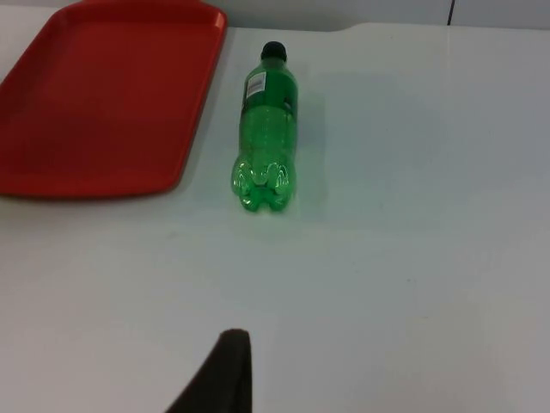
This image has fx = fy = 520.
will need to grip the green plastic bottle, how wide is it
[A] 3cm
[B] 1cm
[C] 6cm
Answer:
[C]
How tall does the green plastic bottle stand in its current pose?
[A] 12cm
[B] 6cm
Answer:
[B]
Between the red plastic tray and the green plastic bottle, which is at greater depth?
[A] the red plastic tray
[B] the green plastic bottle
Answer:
[A]
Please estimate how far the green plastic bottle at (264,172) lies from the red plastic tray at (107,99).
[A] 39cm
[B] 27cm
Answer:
[B]
